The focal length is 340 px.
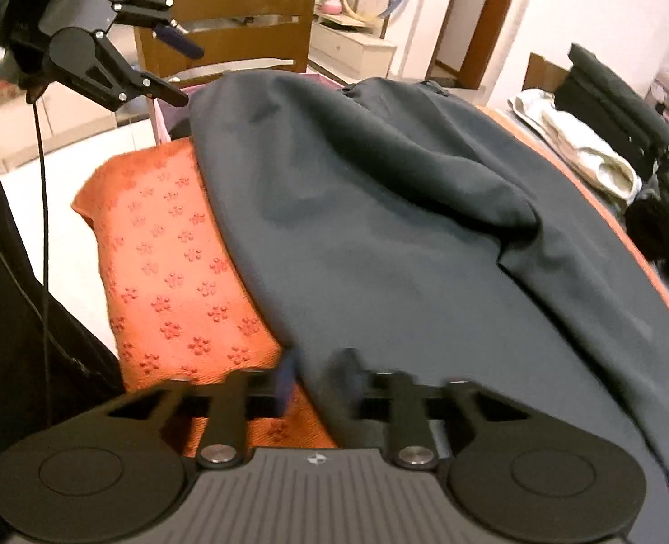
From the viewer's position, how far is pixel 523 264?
0.796 feet

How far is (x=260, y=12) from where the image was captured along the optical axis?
59.0cm

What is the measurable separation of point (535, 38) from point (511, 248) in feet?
4.031

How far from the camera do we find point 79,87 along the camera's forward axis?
0.561ft

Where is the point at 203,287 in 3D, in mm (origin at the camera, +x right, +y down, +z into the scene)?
(-79, 10, 193)

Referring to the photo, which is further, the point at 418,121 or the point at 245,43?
the point at 245,43

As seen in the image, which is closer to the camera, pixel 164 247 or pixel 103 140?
pixel 164 247

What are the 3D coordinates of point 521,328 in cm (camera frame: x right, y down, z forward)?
(14.1, 4.1, 22.2)

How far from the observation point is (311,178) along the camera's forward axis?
0.826 feet

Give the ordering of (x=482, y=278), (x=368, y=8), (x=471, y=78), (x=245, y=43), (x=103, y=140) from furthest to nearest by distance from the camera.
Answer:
(x=471, y=78) → (x=368, y=8) → (x=103, y=140) → (x=245, y=43) → (x=482, y=278)

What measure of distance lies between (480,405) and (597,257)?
12.65 inches

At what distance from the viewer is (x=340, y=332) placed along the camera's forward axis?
191 millimetres

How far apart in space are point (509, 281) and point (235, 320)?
210mm

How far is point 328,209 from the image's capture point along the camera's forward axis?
246 mm

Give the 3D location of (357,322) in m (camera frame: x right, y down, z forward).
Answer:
(0.014, 0.030, 0.198)

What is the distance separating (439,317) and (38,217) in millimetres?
1716

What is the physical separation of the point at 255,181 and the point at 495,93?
1.356 metres

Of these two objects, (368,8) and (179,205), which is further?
(368,8)

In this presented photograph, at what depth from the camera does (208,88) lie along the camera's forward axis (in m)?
0.273

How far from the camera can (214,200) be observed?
226 mm

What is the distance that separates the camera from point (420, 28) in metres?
2.187

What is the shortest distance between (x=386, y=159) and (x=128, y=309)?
21.5 centimetres

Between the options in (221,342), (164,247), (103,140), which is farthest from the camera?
(103,140)
